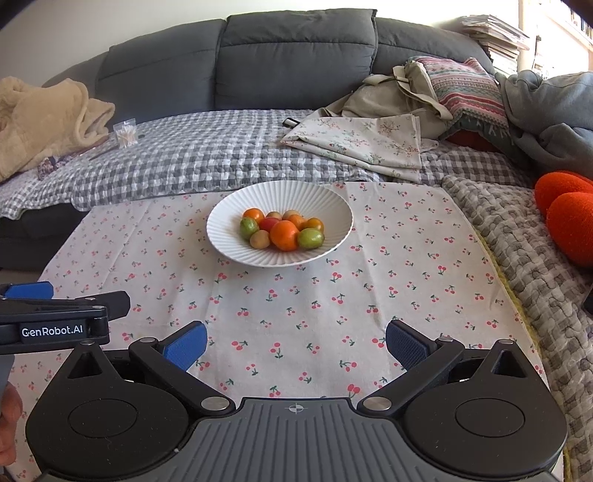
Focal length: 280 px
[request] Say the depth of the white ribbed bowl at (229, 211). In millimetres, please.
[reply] About 433 millimetres.
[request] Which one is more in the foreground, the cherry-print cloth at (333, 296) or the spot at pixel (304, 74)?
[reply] The cherry-print cloth at (333, 296).
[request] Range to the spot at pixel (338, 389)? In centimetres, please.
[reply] About 25.0 centimetres.
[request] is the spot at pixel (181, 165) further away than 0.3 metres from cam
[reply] Yes.
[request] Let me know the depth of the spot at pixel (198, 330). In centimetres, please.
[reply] About 11.5 centimetres.
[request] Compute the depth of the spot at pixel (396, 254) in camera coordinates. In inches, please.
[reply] About 15.5 inches.
